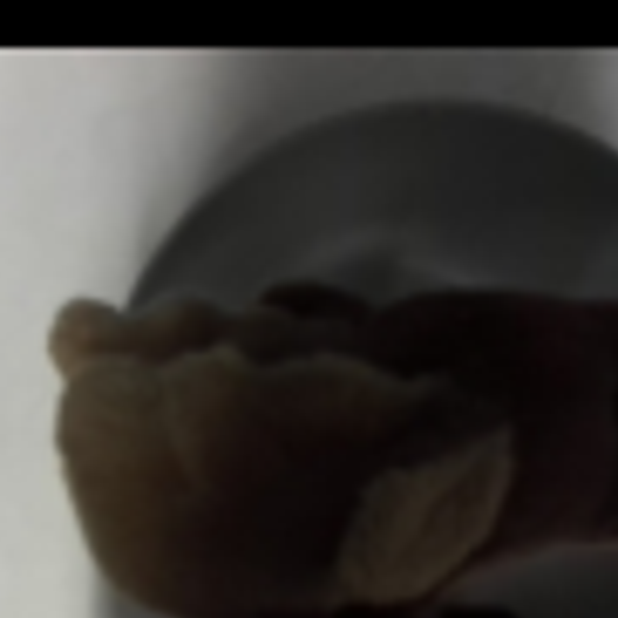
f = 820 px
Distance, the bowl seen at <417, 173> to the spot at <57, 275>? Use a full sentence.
As the crow flies, the bowl seen at <417, 173> to the spot at <57, 275> is 4.8 inches.
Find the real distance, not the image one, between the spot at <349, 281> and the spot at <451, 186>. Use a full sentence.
The segment joining the spot at <349, 281> and the spot at <451, 186> has a length of 1.6 inches.
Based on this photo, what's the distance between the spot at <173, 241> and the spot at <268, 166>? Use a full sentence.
The segment joining the spot at <173, 241> and the spot at <268, 166> has a length of 1.4 inches.
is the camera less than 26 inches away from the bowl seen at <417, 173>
yes
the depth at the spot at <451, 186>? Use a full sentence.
The spot at <451, 186> lies at roughly 10.8 inches from the camera.
